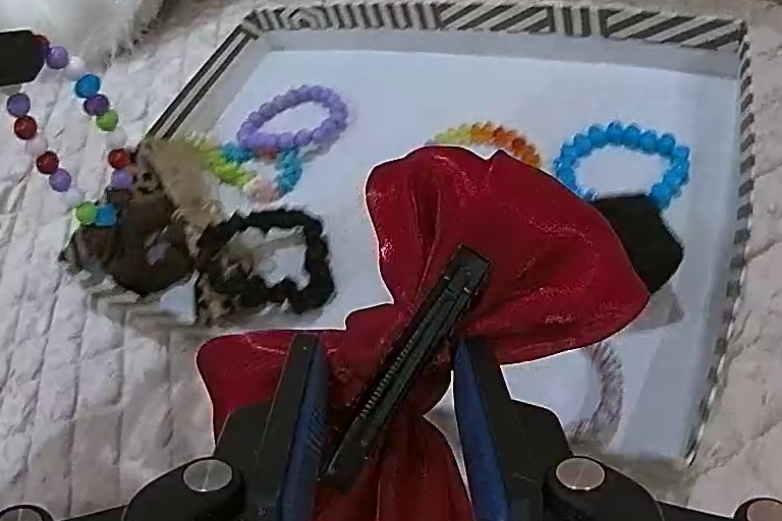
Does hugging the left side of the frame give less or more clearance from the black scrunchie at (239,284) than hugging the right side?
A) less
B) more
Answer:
A)
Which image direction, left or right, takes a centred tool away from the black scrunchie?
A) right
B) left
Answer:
A)
